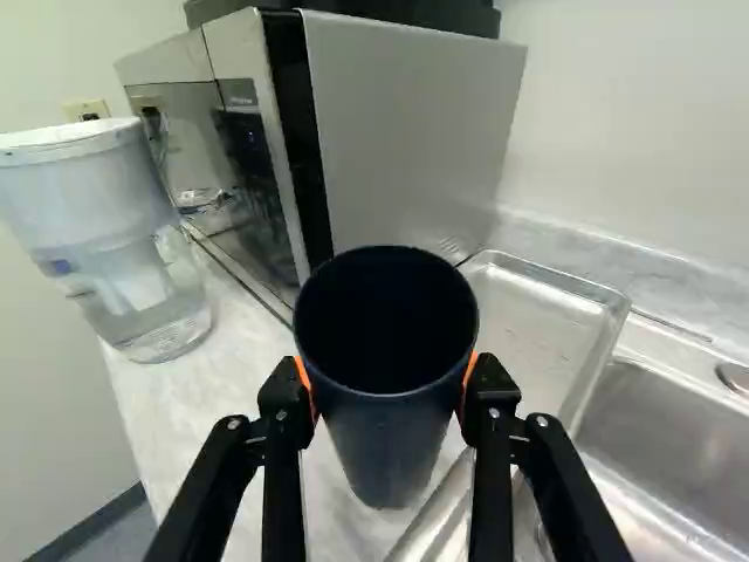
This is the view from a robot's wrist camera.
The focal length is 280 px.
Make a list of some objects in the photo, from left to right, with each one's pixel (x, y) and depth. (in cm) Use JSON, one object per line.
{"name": "silver microwave", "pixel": [290, 141], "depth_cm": 19.2}
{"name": "metal tray", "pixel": [554, 333], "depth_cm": 39.0}
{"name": "stainless steel sink", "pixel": [664, 440], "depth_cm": 35.7}

